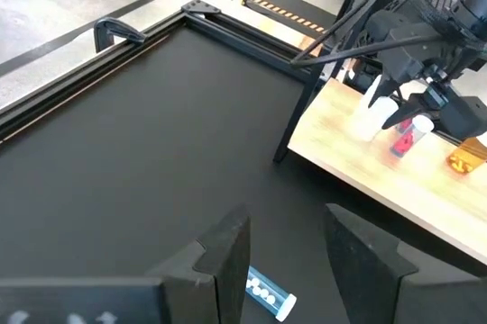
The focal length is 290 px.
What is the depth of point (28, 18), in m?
1.738
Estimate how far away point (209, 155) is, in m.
0.393
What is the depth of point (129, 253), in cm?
29.0
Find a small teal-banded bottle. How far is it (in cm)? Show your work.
Position in the image: (276, 301)
Edge pixels: (260, 303), (274, 283)
Span in the image = sqrt((274 - 260)^2 + (303 - 283)^2) = 24 px
Physical span ≈ 2.3 cm
Depth = focal length * physical span / span in the image = 290 * 2.3 / 24 = 27.8 cm
